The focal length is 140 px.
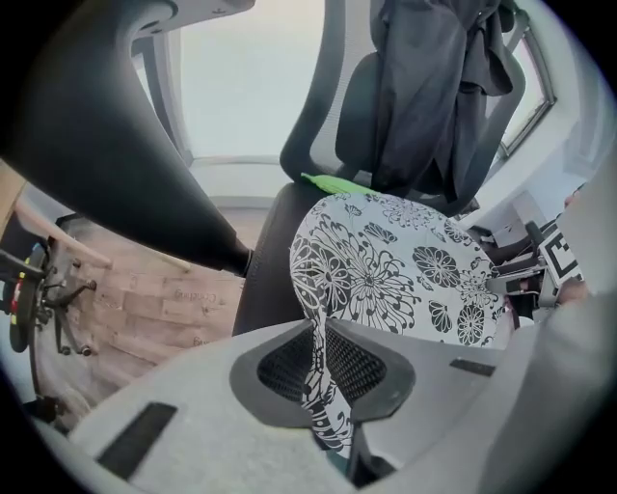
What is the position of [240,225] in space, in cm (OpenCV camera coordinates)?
(-33.8, -10.7, 66.3)

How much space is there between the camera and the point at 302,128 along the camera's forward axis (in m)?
0.21

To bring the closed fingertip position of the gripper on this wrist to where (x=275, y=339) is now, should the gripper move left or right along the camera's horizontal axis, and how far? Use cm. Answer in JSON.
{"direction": "left", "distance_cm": 2.9}

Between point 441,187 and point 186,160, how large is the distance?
1.11 metres

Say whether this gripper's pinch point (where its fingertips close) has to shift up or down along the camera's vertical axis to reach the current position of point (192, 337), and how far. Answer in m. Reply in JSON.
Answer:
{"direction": "down", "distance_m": 0.311}

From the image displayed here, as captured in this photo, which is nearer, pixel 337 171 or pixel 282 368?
pixel 282 368

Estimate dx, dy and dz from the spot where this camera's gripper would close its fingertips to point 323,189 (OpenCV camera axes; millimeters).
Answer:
(19, -170, 172)

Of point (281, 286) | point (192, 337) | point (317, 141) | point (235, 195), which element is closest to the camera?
point (281, 286)

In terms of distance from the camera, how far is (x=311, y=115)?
0.20 meters

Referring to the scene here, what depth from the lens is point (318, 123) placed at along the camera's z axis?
204 mm

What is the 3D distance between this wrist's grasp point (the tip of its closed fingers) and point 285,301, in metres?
0.07

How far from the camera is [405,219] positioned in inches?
8.34

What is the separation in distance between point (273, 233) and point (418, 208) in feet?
0.86

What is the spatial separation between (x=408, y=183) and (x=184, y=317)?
864 mm

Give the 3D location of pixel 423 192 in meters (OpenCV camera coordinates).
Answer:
(0.251, -0.122, 0.264)

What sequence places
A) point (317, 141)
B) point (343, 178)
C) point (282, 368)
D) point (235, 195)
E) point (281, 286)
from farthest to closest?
1. point (235, 195)
2. point (343, 178)
3. point (317, 141)
4. point (281, 286)
5. point (282, 368)

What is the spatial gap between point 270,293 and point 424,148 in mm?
346

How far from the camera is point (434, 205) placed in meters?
0.29

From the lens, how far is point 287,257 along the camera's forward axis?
0.20m

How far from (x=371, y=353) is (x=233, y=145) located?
0.97 meters

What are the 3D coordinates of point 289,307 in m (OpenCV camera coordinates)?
(-0.024, 0.071, 0.163)

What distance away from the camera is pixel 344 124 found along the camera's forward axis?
201 millimetres

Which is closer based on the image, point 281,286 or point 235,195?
point 281,286

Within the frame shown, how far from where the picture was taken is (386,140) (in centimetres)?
20.1

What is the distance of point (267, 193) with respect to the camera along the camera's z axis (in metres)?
0.65

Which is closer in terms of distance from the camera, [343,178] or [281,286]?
[281,286]

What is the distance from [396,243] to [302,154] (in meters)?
0.23
